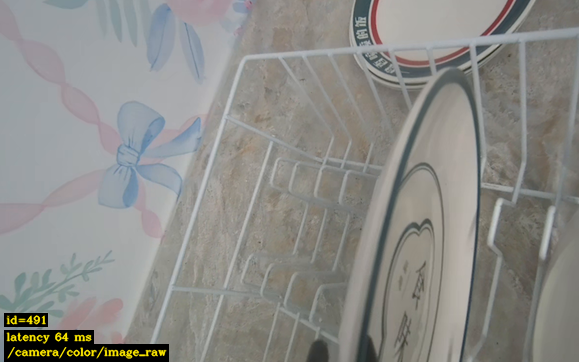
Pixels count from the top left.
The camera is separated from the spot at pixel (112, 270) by 51.9 cm.
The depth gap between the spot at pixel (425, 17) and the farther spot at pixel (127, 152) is 18.8 cm.
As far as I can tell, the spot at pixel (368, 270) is 7.6 cm from the camera.
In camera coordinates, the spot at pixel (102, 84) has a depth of 45.9 cm.
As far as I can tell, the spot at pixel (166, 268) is 49.9 cm from the camera.
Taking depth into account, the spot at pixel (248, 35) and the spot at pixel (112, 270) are 38.2 cm apart.
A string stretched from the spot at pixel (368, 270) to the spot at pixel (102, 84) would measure 48.1 cm.
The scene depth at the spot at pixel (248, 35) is 51.6 cm.
